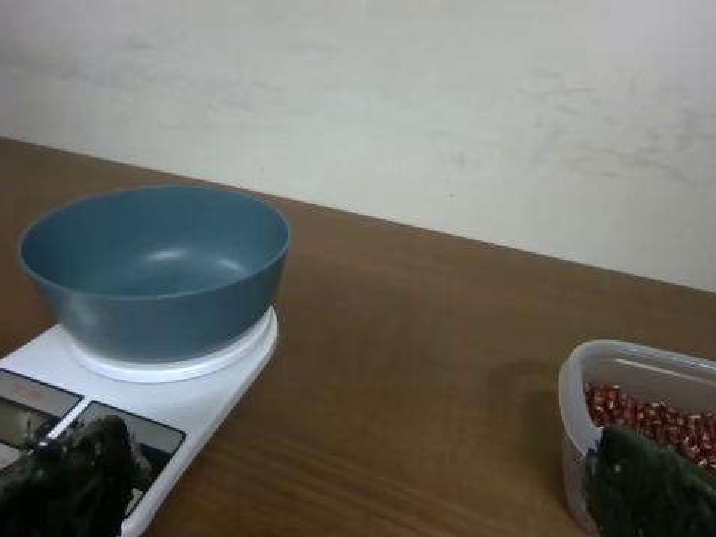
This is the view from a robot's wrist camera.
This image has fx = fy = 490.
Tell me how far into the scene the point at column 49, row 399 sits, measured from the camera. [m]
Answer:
0.298 metres
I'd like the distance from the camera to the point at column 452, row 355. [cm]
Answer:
41.0 centimetres
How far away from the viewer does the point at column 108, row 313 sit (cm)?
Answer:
26.4 centimetres
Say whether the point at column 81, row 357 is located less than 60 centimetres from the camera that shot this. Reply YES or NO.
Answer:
YES
